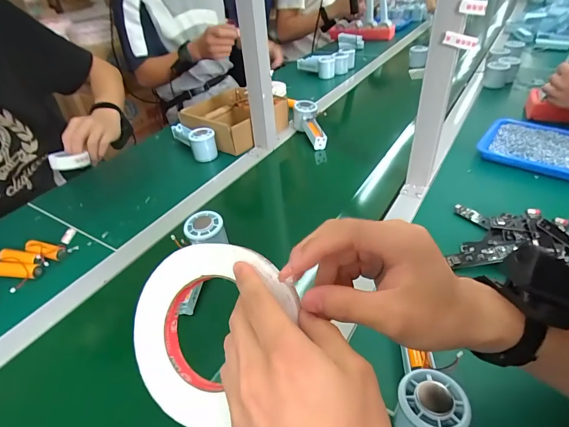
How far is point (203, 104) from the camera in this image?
0.86 m

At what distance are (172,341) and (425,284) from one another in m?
0.19

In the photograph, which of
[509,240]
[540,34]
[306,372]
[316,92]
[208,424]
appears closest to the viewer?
[306,372]

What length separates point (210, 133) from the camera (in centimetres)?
75.4

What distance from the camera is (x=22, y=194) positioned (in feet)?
2.37

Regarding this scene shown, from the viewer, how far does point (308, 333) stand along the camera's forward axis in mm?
215

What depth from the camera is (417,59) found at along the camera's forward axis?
1.18 meters

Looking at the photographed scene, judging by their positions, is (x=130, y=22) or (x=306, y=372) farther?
(x=130, y=22)

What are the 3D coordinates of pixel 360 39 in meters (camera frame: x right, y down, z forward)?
(0.316, -0.721, 1.433)

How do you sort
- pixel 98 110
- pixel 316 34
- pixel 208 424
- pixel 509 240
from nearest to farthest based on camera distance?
pixel 208 424 → pixel 509 240 → pixel 98 110 → pixel 316 34

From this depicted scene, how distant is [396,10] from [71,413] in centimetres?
214.9

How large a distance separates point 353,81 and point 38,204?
3.168 feet

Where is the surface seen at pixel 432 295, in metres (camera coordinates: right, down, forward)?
(0.091, 0.050, 0.212)

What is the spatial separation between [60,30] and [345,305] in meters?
1.51

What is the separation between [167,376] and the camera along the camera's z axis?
9.91 inches

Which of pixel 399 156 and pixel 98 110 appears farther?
pixel 399 156

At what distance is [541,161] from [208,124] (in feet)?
2.18

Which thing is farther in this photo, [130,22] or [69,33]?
[69,33]

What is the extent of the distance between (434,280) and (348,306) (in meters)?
0.06

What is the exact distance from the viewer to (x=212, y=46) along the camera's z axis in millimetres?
861

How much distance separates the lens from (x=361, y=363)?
0.622 ft

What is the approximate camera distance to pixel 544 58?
3.877 ft

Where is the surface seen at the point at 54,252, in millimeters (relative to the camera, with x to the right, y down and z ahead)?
(-364, 62, 546)
